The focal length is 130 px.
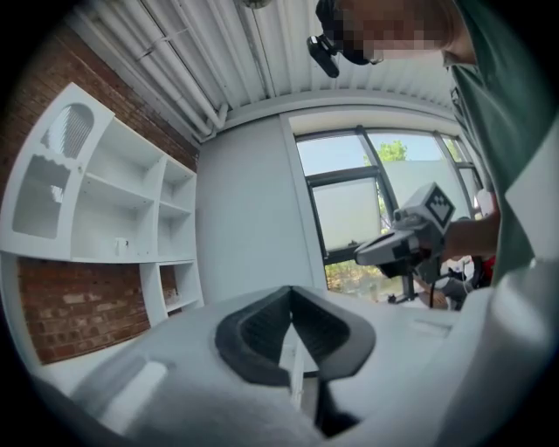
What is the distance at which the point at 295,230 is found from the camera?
107.5 cm

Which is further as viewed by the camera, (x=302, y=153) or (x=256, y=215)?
(x=302, y=153)

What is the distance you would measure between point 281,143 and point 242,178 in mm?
550

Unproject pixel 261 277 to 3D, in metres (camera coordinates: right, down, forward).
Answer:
(-0.176, 0.448, 1.032)

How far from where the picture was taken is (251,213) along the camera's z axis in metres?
1.150

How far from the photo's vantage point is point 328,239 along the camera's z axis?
4.578 feet

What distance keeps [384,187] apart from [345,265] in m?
1.026

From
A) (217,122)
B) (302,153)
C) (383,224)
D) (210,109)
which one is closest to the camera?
(210,109)

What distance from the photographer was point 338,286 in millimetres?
1250

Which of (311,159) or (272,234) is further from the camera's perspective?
(311,159)

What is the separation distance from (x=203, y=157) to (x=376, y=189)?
2.154 m

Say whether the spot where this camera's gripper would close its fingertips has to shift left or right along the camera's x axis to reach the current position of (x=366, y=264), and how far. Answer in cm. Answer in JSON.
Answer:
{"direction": "right", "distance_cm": 11.7}

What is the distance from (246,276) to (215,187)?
37.04 inches

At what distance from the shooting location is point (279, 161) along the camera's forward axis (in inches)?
48.10

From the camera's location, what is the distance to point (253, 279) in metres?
1.036

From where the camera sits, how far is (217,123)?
3.641 feet

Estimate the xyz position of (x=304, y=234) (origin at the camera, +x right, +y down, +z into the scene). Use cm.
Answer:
(17.1, 9.6, 105.8)

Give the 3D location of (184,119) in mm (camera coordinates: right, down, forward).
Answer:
(-981, -1034, 938)

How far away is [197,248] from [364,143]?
233.8 centimetres

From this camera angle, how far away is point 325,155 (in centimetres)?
152.0

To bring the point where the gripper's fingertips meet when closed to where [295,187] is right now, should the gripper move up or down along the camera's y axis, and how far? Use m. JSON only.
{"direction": "up", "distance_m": 0.366}

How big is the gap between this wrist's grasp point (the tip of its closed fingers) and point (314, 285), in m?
0.995

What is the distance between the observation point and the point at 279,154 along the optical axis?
1.241 meters

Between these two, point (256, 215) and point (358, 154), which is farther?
point (358, 154)

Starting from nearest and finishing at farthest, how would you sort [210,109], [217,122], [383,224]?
[210,109]
[217,122]
[383,224]

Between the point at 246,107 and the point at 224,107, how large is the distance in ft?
0.903

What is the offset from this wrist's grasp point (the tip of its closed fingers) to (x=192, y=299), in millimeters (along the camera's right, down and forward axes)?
(-596, 451, 582)
